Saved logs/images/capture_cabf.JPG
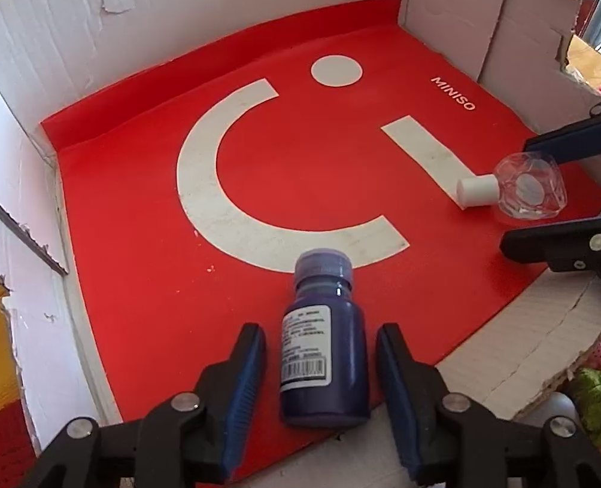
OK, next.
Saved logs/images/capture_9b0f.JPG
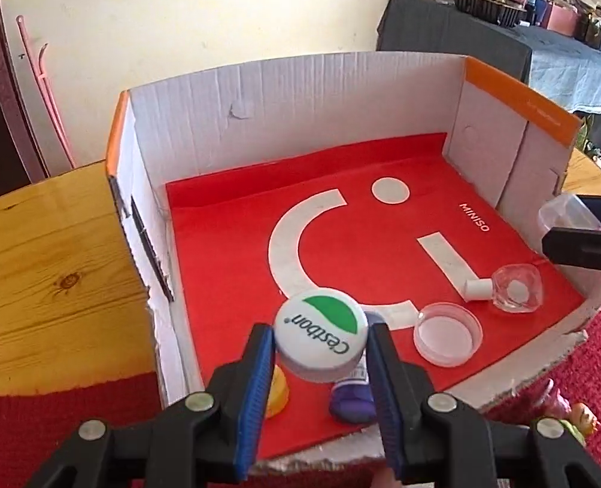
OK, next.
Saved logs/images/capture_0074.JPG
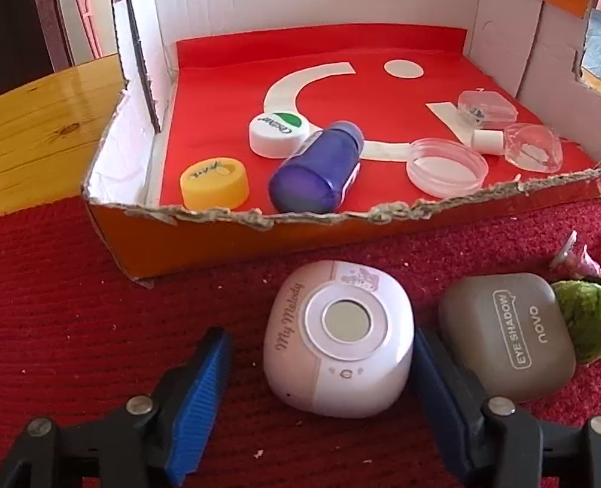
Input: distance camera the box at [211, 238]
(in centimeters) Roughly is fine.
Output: Its depth is about 12cm.
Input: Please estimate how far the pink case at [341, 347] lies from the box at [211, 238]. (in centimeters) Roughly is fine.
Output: roughly 6cm
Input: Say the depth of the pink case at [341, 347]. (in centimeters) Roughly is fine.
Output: I'd say 10cm.
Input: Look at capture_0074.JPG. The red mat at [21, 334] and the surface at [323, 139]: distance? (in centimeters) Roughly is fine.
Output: Roughly 16cm.
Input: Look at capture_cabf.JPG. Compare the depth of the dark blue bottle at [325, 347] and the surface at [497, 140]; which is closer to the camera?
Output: It looks like the dark blue bottle at [325, 347] is nearer.
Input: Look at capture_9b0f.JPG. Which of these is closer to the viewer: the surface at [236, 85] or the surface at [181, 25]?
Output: Closer: the surface at [236, 85]
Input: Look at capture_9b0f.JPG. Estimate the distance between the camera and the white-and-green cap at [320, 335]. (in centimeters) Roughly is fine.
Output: 11cm or so.
